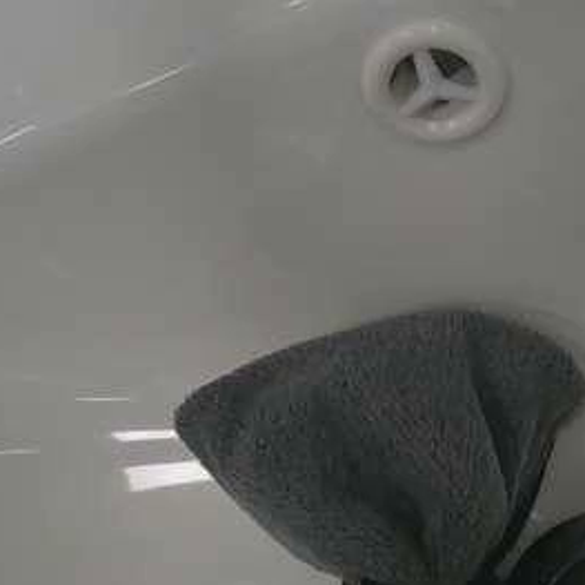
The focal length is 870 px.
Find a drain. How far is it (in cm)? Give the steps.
Pixel: (432, 78)
Endpoints: (363, 82), (506, 82)
Span in pixels = 506 − 363 = 143 px
Actual span ≈ 3.0 cm
Depth = focal length × actual span / span in pixels = 870 × 3.0 / 143 = 18.3 cm
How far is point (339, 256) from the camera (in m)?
0.219
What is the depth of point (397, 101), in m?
0.184
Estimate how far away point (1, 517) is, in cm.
27.8
